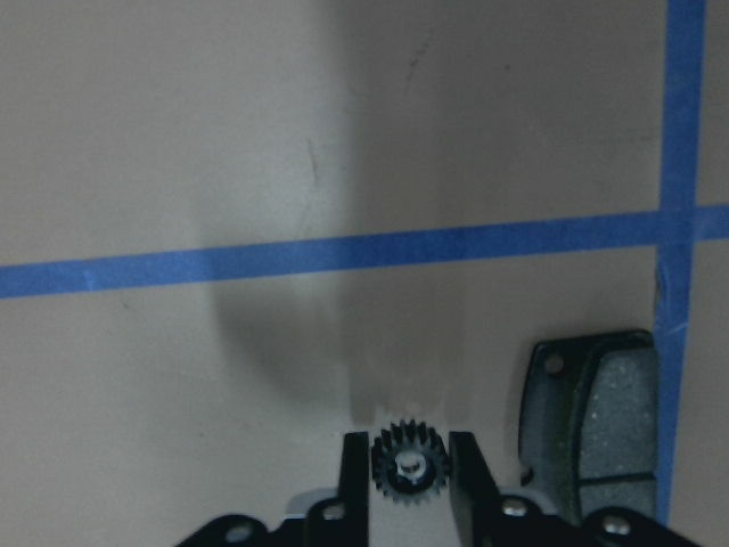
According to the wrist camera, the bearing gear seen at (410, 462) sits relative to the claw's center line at 5 mm up.
